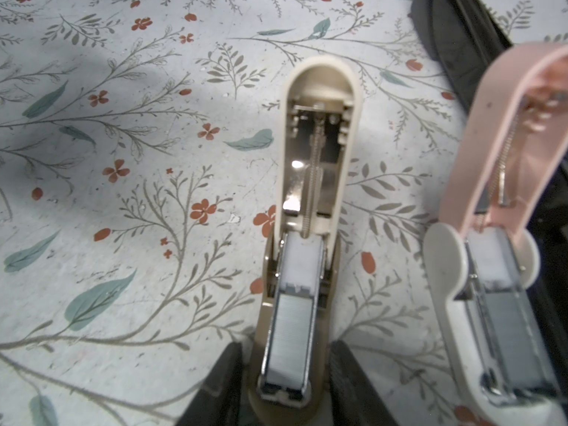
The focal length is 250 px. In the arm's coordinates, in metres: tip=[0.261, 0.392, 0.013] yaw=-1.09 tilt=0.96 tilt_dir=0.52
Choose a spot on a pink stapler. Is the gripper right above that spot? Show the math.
Pink stapler: at (540, 85)
Spot straight below the gripper: (283, 355)
Gap right in the image: about 0.075 m
Gap up in the image: about 0.061 m
Image right, in the arm's axes = (cos(yaw), sin(yaw)) = (cos(-1.09), sin(-1.09)) = (0.462, -0.887)
Image up, in the arm's axes = (-sin(yaw), cos(yaw)) = (0.887, 0.462)
Move = gap right * image right + gap up * image up = 0.075 * (0.462, -0.887) + 0.061 * (0.887, 0.462) = (0.089, -0.038) m
New position = tip + move = (0.261, 0.392) + (0.089, -0.038) = (0.350, 0.354) m
Distance to move = sqrt(0.089^2 + (-0.038)^2) = 0.097 m
Lined up (within 0.02 m)? 0.097 >= 0.02, so no
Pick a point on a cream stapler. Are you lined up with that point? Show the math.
Cream stapler: at (320, 102)
Spot straight below the gripper: (283, 355)
Gap right in the image: about 0.013 m
Gap up in the image: about 0.056 m
Image right, in the arm's axes = (cos(yaw), sin(yaw)) = (cos(-1.09), sin(-1.09)) = (0.462, -0.887)
Image up, in the arm's axes = (-sin(yaw), cos(yaw)) = (0.887, 0.462)
Move = gap right * image right + gap up * image up = 0.013 * (0.462, -0.887) + 0.056 * (0.887, 0.462) = (0.056, 0.014) m
New position = tip + move = (0.261, 0.392) + (0.056, 0.014) = (0.317, 0.406) m
Distance to move = sqrt(0.056^2 + 0.014^2) = 0.058 m
Lined up (within 0.02 m)? 0.058 >= 0.02, so no
